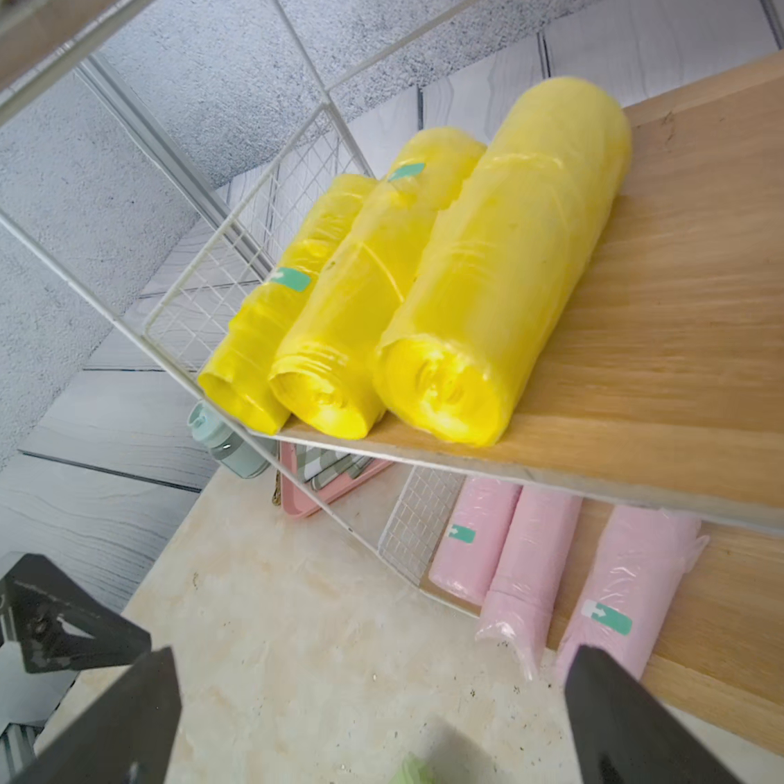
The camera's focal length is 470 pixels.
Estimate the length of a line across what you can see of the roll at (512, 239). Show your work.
Real span ≈ 13.1 cm
Edge pixels: (420, 428), (590, 83)
Span in the image = √((590 − 420)² + (428 − 83)²) = 385 px
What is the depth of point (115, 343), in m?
0.67
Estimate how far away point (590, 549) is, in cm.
34.6
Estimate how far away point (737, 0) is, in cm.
28.0
